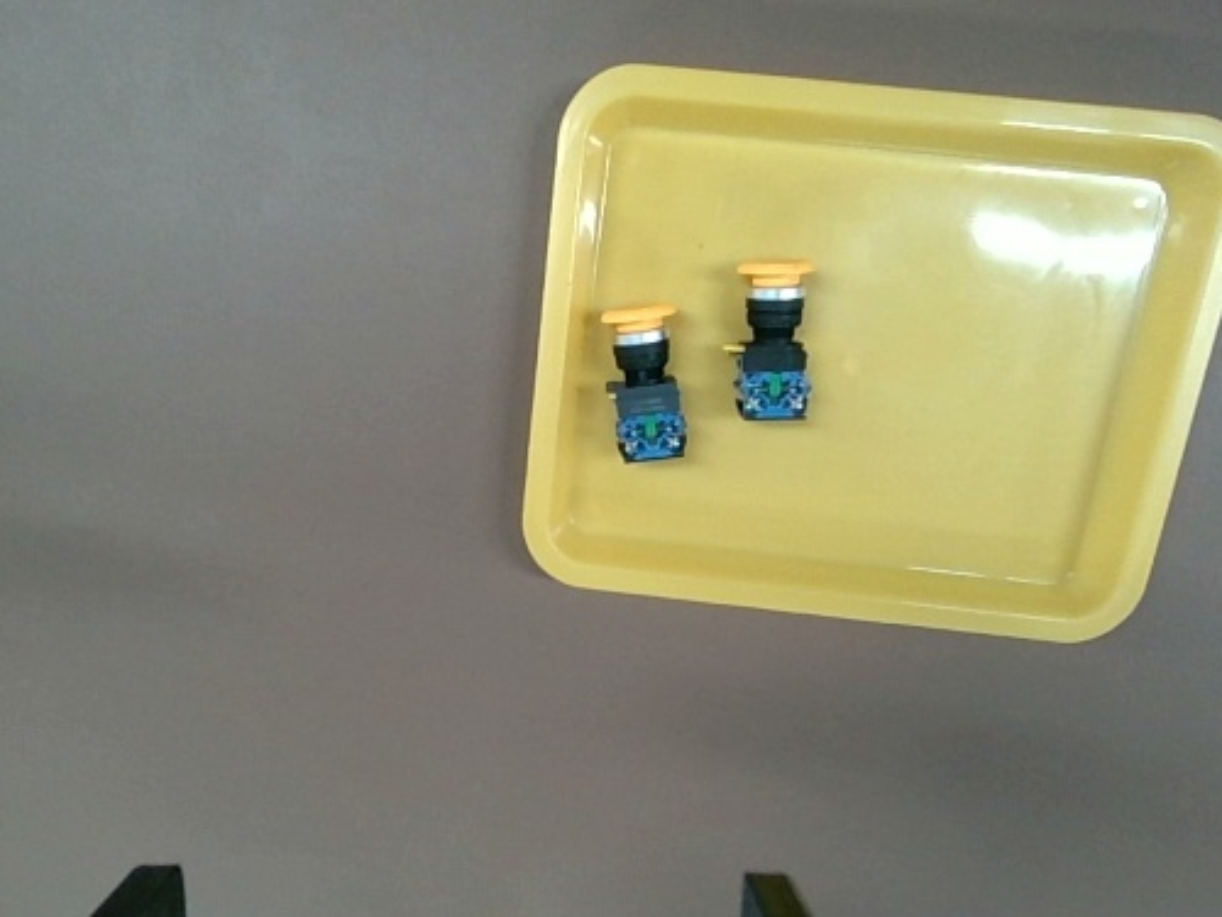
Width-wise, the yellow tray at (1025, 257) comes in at 33.4 centimeters.
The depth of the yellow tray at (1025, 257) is 48.6 centimeters.
